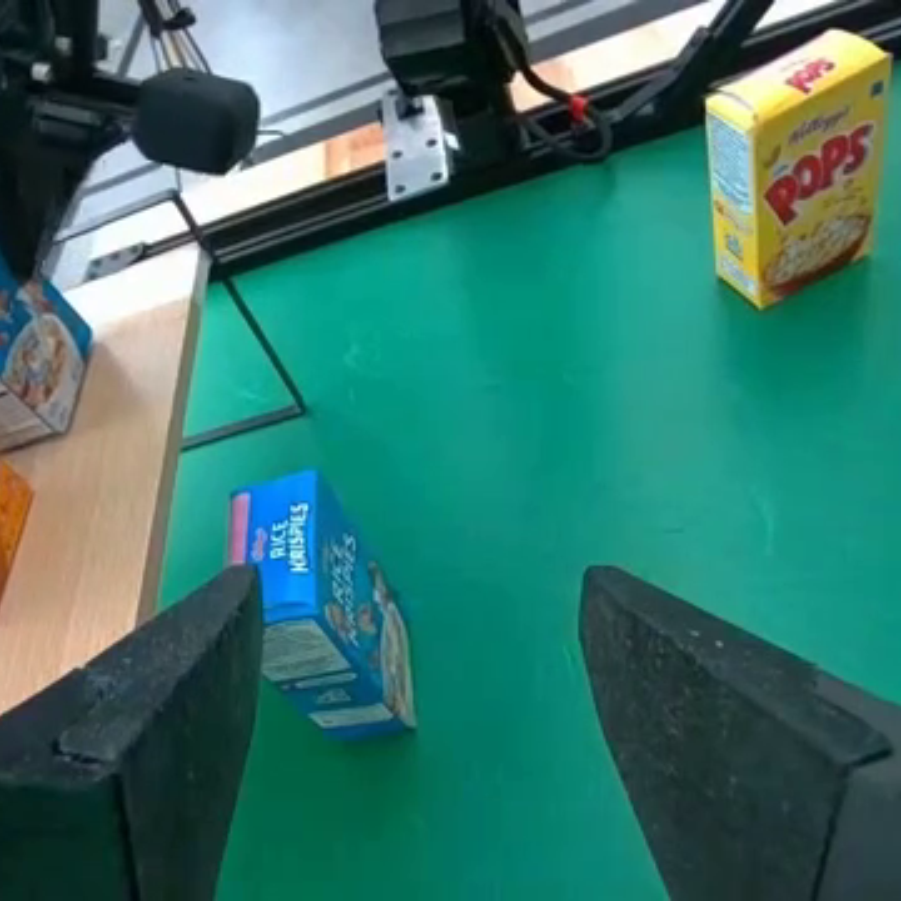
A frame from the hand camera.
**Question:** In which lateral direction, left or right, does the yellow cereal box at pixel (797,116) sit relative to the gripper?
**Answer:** Right.

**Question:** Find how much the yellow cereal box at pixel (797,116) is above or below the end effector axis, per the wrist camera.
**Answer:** Up: 7.9 cm.

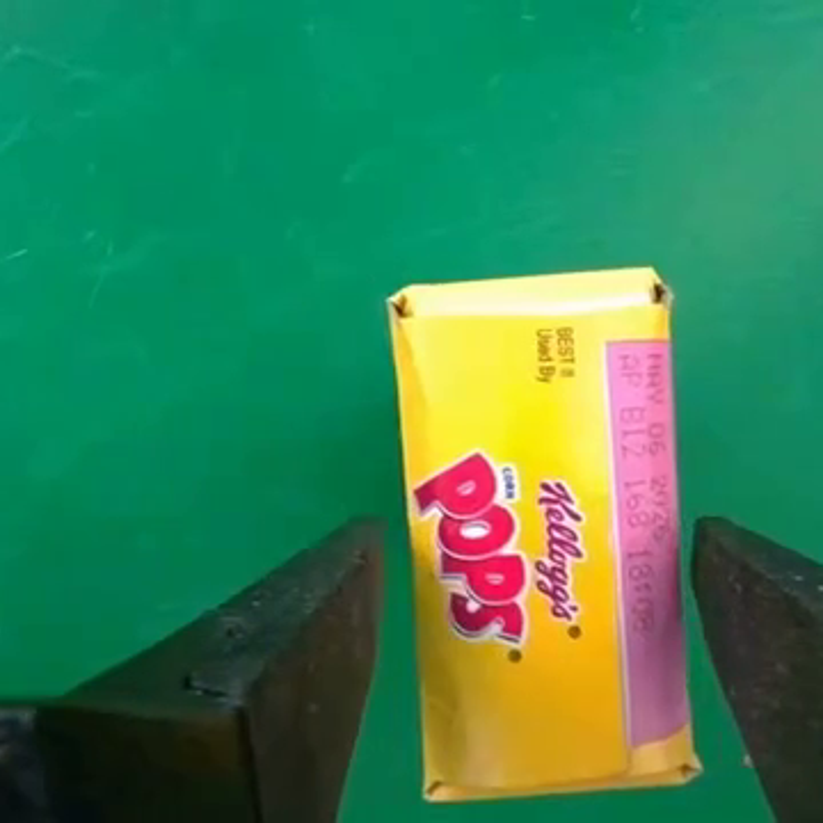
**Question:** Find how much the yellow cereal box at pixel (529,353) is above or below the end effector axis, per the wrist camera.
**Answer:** Up: 3.0 cm.

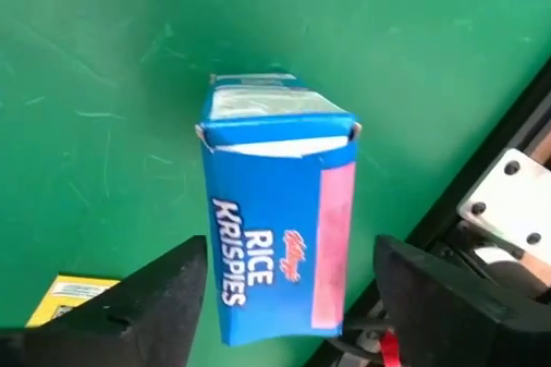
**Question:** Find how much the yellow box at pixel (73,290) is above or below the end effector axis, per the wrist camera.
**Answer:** Down: 8.3 cm.

